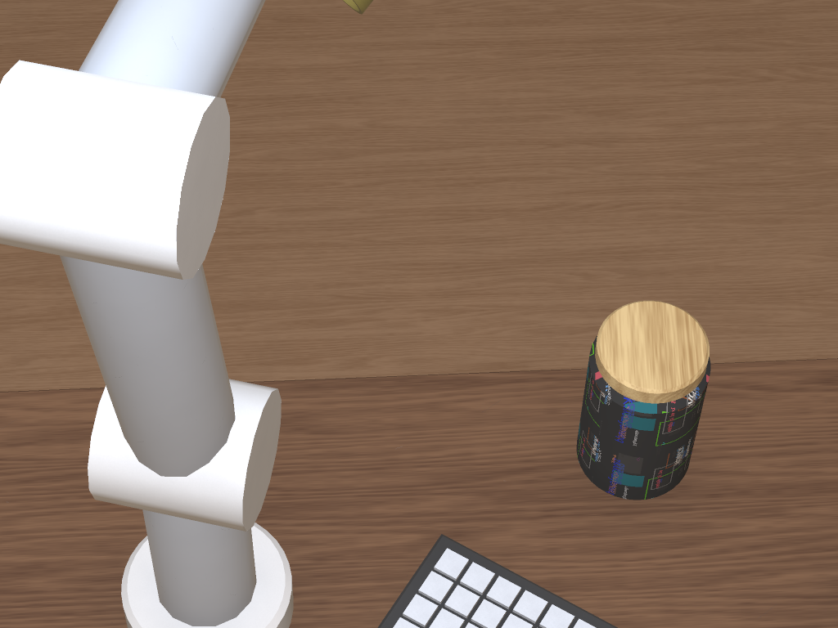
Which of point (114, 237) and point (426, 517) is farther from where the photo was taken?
point (426, 517)

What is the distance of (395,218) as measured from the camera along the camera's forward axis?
2545 mm

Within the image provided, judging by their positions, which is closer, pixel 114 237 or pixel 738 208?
pixel 114 237

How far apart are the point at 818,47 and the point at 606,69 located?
0.279 meters

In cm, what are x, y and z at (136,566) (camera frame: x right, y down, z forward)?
(-17.5, 15.6, 130.3)

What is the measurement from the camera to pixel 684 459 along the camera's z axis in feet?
4.440

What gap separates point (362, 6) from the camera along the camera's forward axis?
1432mm

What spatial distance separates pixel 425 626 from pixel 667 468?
7.32 inches

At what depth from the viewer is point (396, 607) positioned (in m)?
1.311

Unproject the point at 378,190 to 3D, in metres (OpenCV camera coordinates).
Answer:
(-0.049, -0.150, 2.569)

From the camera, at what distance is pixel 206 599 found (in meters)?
1.252

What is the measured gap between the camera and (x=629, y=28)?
107.50 inches

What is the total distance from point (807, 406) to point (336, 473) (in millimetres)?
320

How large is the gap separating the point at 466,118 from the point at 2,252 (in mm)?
595

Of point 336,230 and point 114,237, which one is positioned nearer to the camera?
point 114,237

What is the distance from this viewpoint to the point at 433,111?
2644mm

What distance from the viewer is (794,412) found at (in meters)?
1.417
